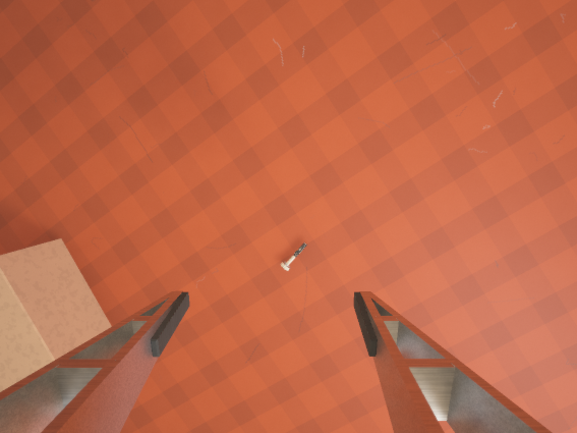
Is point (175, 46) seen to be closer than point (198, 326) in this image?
Yes

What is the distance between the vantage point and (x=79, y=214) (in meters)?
0.236

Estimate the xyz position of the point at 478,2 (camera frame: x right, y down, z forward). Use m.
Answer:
(0.111, -0.125, 0.177)

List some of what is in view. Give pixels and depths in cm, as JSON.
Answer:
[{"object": "bolt", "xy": [292, 257], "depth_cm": 21.3}]

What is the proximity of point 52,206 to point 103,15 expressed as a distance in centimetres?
13.7

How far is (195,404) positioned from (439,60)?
295 millimetres

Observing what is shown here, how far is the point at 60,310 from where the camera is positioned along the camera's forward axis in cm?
21.7

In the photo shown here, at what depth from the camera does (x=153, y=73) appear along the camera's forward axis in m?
0.211

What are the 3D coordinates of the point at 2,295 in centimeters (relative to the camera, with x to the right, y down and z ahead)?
(-17.1, 4.7, 19.8)

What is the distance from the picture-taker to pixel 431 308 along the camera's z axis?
210mm

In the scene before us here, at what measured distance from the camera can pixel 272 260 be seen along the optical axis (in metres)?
0.221

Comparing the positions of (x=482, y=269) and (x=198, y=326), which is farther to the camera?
(x=198, y=326)

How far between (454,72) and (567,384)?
21.7cm

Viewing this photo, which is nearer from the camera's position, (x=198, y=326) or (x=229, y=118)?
(x=229, y=118)

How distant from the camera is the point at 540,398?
210 mm

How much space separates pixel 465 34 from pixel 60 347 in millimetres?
314

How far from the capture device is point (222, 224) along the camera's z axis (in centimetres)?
22.2

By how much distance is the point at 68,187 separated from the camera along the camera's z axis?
0.234 m
